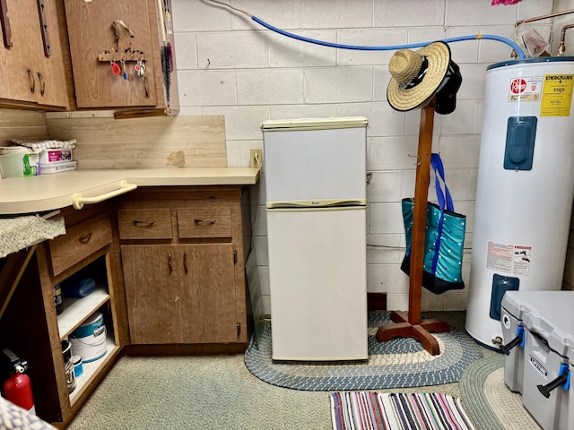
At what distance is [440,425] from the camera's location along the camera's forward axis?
1519 millimetres

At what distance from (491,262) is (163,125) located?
1926mm

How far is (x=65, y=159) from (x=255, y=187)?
1.10 metres

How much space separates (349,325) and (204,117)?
1403 mm

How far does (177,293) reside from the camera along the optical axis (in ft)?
6.38

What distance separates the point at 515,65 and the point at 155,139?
6.18 feet

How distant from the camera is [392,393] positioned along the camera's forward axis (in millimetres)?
1708

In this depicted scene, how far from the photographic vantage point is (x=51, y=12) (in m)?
1.91

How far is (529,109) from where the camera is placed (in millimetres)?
1730

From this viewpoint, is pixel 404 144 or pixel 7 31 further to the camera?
pixel 404 144

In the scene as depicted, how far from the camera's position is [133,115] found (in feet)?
7.30

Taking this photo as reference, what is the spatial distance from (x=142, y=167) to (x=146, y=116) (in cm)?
31

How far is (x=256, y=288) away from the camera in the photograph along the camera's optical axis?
7.70 feet

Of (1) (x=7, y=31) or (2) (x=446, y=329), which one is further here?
(2) (x=446, y=329)

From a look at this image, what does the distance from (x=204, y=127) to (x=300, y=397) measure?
1.53 metres

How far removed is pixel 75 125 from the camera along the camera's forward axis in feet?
7.54

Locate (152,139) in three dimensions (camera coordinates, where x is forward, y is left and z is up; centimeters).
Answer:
(229, 79, 45)

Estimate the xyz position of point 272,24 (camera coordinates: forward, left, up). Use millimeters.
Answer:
(2162, 82, 1057)

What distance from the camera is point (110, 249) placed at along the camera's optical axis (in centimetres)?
190

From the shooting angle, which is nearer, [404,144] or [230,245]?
[230,245]

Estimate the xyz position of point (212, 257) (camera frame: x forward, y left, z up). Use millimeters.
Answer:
(1904, 366, -208)
